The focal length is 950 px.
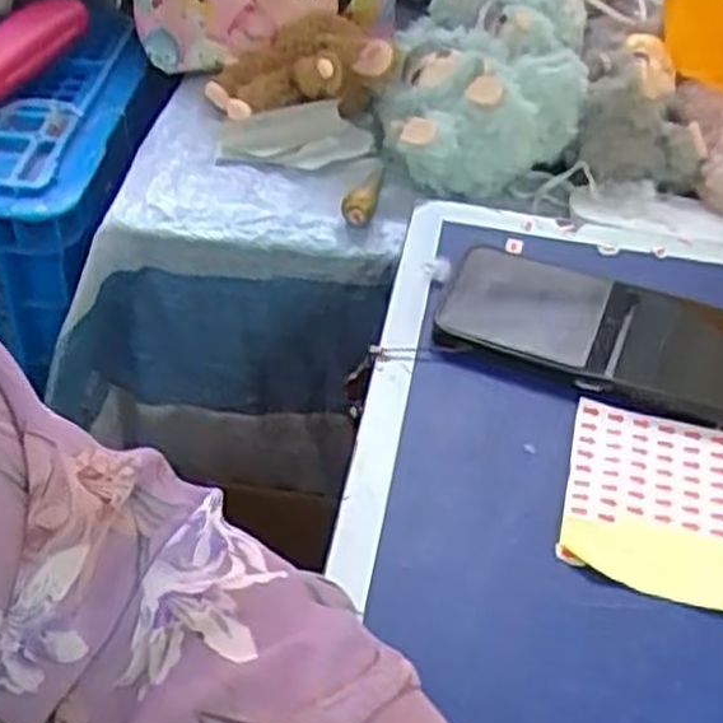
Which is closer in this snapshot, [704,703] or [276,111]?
[704,703]

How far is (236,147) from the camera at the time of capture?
0.634m

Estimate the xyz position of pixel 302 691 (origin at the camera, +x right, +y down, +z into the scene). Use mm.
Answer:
(-18, 100, 293)

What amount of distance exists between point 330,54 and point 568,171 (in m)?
0.178

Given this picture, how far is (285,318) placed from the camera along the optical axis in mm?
623

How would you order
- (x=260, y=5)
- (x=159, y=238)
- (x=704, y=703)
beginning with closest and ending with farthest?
(x=704, y=703)
(x=159, y=238)
(x=260, y=5)

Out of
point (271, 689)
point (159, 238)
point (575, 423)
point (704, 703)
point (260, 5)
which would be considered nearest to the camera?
point (271, 689)

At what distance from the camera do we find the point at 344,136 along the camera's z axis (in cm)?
65.1

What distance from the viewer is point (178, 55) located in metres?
0.697

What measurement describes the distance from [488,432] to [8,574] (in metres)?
0.243

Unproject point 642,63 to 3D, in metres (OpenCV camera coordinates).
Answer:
(0.193, -0.205, 0.656)

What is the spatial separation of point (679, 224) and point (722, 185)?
0.186 feet

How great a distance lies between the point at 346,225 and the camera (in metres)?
0.594

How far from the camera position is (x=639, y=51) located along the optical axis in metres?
0.667

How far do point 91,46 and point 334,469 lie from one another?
36.9 centimetres

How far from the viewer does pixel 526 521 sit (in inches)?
16.94

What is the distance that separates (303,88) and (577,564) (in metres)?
0.380

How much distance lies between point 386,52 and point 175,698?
0.468m

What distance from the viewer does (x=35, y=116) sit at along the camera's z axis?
0.657m

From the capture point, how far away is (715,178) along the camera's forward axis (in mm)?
634

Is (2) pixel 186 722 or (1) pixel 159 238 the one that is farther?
(1) pixel 159 238

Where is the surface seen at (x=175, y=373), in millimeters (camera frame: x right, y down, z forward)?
(-132, 9, 673)
